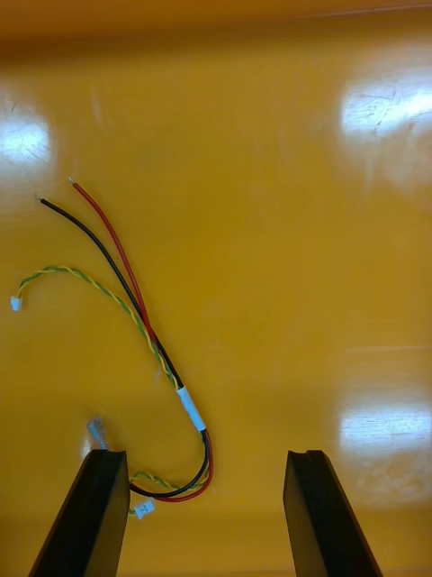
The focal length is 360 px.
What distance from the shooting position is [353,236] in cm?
15.0

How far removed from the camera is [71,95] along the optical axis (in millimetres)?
138

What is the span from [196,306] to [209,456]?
0.078m

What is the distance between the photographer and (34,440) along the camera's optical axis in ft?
0.583

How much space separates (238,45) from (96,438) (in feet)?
0.604

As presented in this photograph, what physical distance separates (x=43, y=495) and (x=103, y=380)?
78 millimetres

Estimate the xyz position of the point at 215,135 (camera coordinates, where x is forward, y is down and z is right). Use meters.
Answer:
(0.141, -0.061, 0.003)

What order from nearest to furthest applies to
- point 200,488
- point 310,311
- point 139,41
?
point 139,41 < point 310,311 < point 200,488

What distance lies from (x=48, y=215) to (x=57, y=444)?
4.45 inches

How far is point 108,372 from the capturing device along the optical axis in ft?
0.549

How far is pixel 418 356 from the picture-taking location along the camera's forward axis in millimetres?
163

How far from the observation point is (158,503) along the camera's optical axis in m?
0.186

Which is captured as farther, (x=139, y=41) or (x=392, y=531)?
(x=392, y=531)

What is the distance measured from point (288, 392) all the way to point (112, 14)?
0.170 meters

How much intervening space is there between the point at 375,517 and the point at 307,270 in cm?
14.1

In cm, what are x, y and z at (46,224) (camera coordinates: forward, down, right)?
(15.1, -2.7, -6.9)

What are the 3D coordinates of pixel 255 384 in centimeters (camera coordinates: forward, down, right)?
(16.8, 4.5, 2.2)

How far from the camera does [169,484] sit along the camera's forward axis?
183 mm

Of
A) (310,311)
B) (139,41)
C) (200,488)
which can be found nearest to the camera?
(139,41)

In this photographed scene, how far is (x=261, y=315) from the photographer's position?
0.159 metres

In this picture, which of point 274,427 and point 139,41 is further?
point 274,427

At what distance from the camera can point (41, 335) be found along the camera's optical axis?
16.3 cm

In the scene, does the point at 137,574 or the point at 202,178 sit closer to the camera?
the point at 202,178
